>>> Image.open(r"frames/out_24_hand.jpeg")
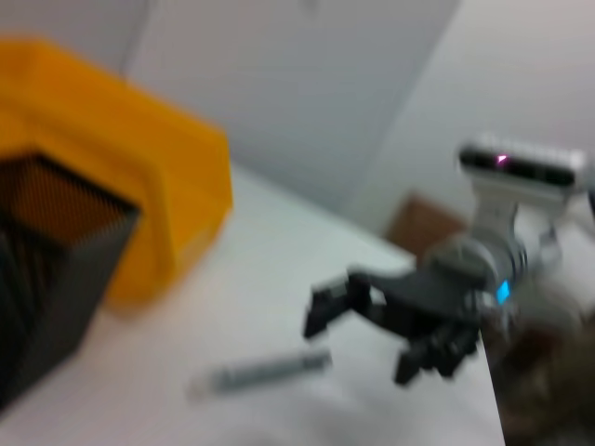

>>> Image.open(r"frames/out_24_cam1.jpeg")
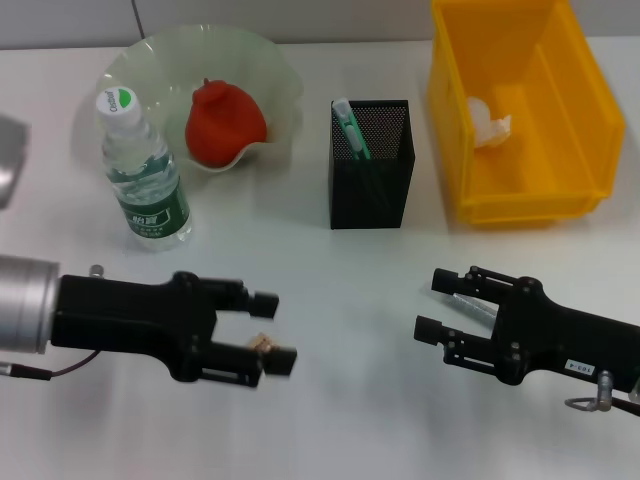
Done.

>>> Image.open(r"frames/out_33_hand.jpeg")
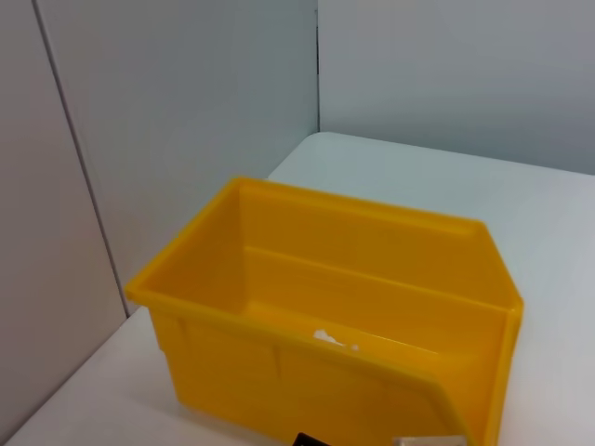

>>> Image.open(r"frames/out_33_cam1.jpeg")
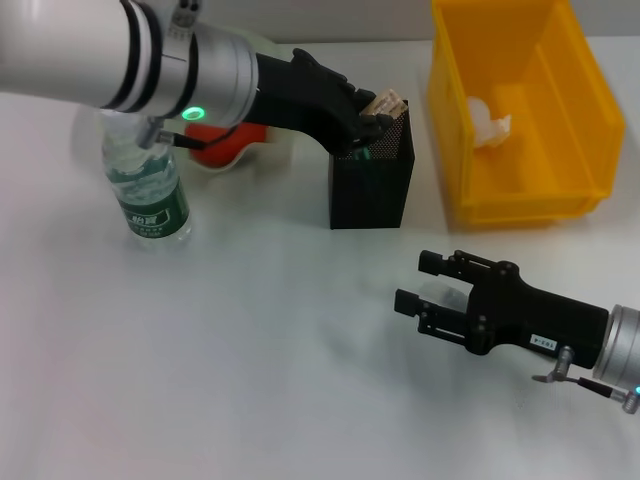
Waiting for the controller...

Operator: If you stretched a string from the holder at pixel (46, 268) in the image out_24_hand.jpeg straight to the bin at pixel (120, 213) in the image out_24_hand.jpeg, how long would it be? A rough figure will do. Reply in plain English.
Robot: Just about 71 mm.
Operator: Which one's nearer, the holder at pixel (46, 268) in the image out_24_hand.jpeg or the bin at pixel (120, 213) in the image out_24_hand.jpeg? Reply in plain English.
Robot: Closer: the holder
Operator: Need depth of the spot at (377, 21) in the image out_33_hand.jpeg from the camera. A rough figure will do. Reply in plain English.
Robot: About 700 mm from the camera.
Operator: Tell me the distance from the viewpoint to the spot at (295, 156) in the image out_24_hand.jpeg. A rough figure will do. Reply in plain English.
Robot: Close to 900 mm.
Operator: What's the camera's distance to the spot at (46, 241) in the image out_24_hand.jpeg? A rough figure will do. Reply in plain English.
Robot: The depth is 243 mm.
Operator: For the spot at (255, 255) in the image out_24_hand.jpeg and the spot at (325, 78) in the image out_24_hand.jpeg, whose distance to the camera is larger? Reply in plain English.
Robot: The spot at (325, 78) in the image out_24_hand.jpeg is deeper.
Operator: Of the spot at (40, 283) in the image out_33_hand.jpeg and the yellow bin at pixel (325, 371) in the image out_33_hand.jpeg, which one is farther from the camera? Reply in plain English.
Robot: That's the spot at (40, 283) in the image out_33_hand.jpeg.
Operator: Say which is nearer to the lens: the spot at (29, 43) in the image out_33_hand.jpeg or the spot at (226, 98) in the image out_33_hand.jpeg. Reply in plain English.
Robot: The spot at (29, 43) in the image out_33_hand.jpeg is the nearer one.
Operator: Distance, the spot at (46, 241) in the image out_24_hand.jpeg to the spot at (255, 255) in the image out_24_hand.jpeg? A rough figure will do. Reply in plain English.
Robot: Best guess: 310 mm.
